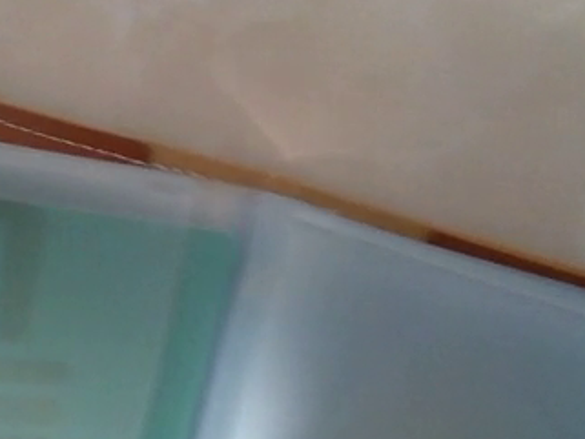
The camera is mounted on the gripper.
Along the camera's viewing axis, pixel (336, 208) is 102 mm out.
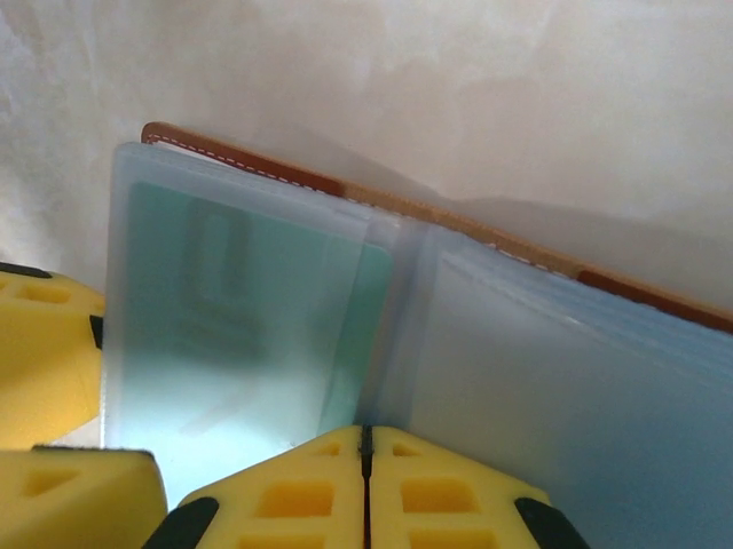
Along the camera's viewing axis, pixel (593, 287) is 69 mm out.
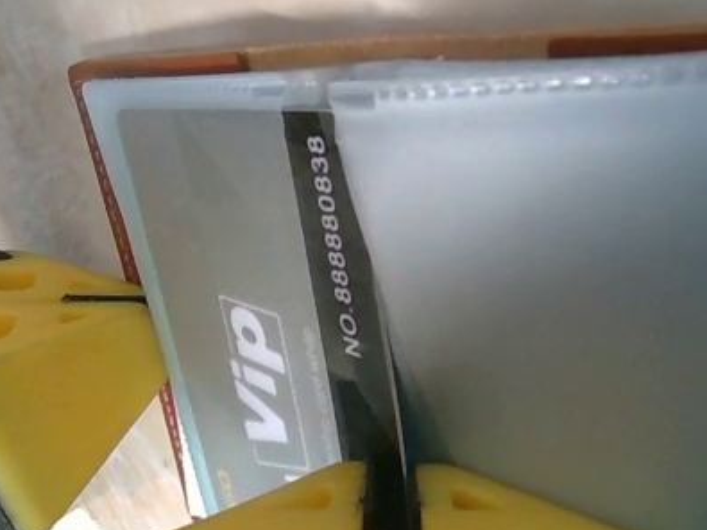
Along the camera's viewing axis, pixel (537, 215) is 64 mm out.
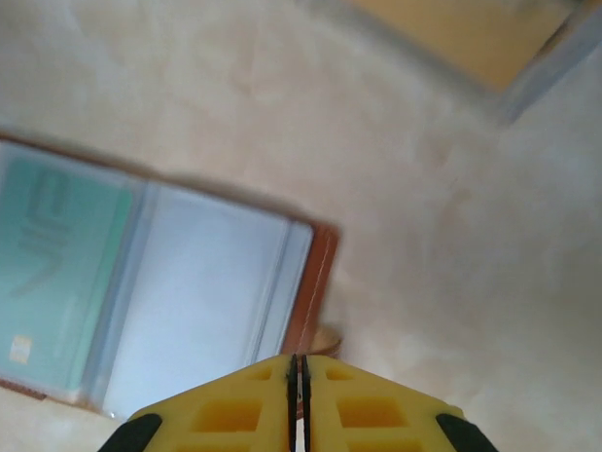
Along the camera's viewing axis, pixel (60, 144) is 165 mm out.
